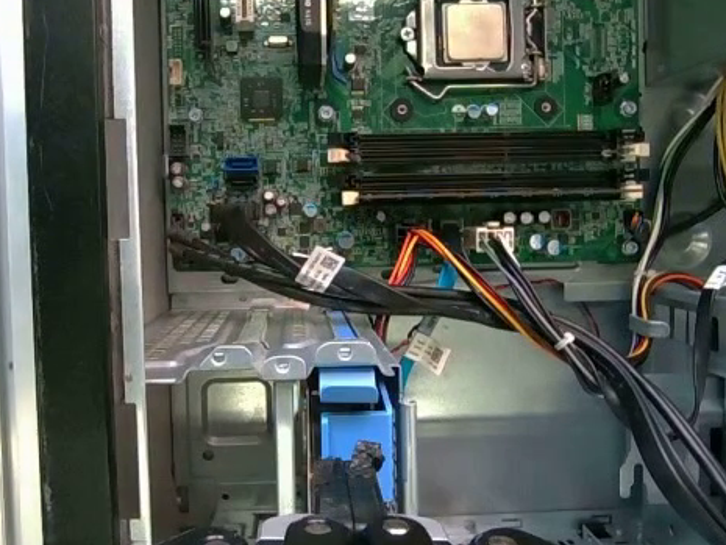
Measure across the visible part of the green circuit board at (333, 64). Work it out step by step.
True span ≈ 24.3 cm
Endpoints: (167, 64), (637, 64)
Apparent span = 637 − 167 = 470 px
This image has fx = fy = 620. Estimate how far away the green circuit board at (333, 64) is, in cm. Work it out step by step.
Depth = focal length × true span ÷ apparent span = 620 × 24.3 ÷ 470 = 32.1 cm
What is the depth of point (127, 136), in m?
0.164
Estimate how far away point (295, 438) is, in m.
0.182
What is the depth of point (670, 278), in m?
0.298
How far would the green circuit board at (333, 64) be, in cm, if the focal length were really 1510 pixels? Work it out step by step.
Depth = focal length × true span ÷ apparent span = 1510 × 24.3 ÷ 470 = 78.1 cm
